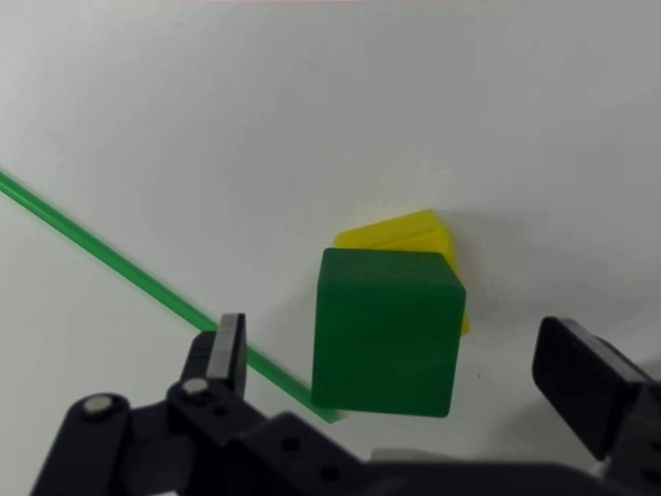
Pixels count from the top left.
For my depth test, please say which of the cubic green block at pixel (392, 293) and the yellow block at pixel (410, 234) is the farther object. the yellow block
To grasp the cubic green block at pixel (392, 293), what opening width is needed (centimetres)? 4.9 centimetres
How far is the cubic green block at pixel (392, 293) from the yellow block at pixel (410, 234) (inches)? 2.3 inches
